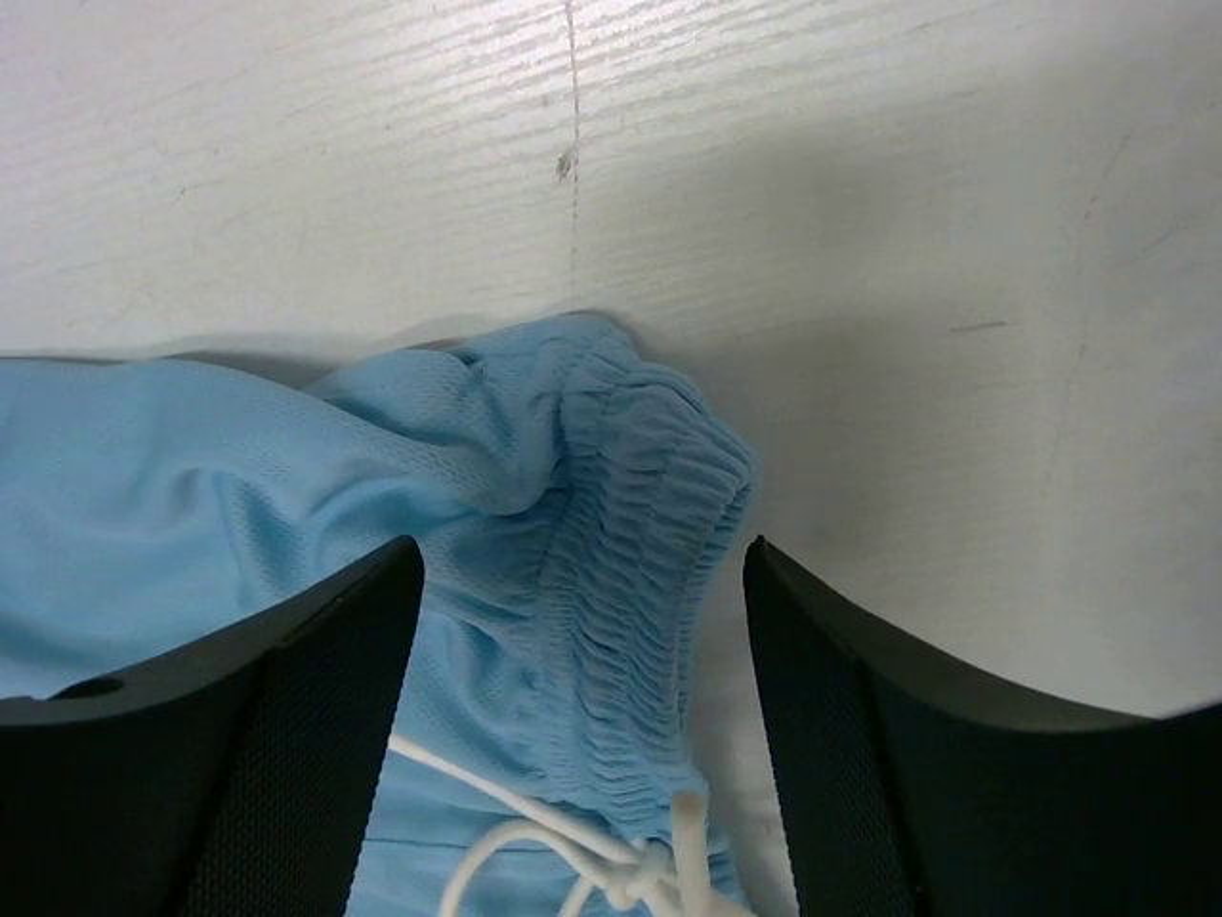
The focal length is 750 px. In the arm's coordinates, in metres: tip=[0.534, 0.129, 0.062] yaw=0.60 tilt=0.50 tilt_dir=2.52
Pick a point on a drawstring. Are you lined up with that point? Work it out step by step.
Drawstring: pixel (634, 874)
Where the gripper would land: (594, 522)
Offset right in the picture ≈ 0.011 m
Offset up in the picture ≈ -0.117 m
Picture right, in the arm's axes = (cos(yaw), sin(yaw)) = (cos(0.60), sin(0.60)) = (0.825, 0.565)
Picture up, in the arm's axes = (-sin(yaw), cos(yaw)) = (-0.565, 0.825)
Move = offset right × picture right + offset up × picture up = 0.011 × (0.825, 0.565) + (-0.117) × (-0.565, 0.825) = (0.075, -0.090) m
Target = tip + move = (0.534, 0.129) + (0.075, -0.090) = (0.609, 0.039) m
Distance to move = √(0.075² + (-0.090)²) = 0.117 m
Lined up (within 0.02 m)? 0.117 ≥ 0.02, so no
